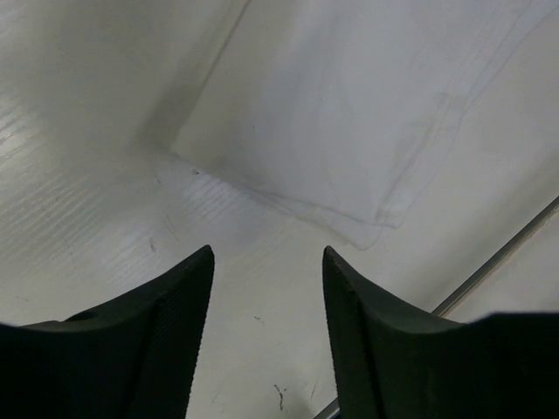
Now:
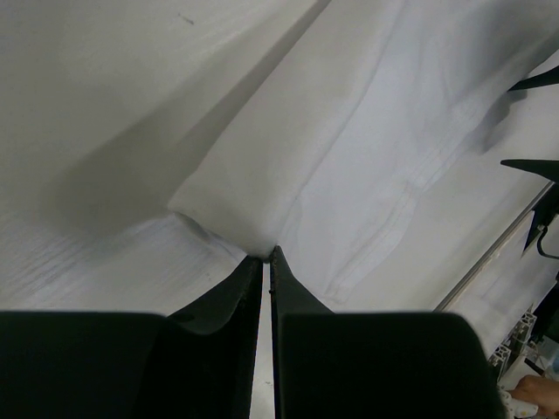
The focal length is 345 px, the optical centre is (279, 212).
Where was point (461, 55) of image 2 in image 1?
out of view
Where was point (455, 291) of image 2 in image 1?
[507, 250]
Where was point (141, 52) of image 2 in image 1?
out of view
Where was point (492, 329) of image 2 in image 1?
out of view
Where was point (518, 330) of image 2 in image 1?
out of view
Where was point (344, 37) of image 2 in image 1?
out of view
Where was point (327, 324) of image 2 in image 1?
on the gripper
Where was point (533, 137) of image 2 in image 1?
out of view
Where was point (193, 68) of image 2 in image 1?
out of view
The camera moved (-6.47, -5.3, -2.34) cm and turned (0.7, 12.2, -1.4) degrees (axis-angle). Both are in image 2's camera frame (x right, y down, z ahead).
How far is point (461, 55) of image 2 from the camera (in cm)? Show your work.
Same point in image 1: out of view, so can't triangulate
Depth by eye ≈ 23.4 cm
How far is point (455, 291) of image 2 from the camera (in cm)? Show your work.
Same point in image 1: (507, 250)
Lens distortion: small
Without the rotation = (507, 250) rotated by (-0.7, -12.2, 1.4) degrees = (413, 254)
Disparity in x = 413 - 455 = -42 px
Pixels from centre = 413 - 279 = 134 px
Depth = (focal length · move right - pixels from centre · move ahead) / disparity = (345 · (-6.47) - 134 · (-2.34)) / (-42) = (-2232.15 - (-313.56)) / (-42) = -1918.59 / (-42) = 45.7 cm
